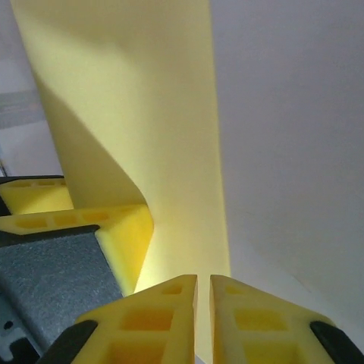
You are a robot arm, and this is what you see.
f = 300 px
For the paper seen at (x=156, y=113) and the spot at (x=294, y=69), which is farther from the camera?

the paper seen at (x=156, y=113)

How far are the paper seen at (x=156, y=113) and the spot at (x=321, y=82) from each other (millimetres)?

about 67 millimetres

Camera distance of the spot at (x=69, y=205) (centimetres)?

about 16.7 centimetres

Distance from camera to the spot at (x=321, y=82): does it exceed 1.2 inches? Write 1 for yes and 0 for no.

1

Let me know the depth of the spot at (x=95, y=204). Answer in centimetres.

about 15.7 centimetres

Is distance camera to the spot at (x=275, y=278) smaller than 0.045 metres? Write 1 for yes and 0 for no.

0

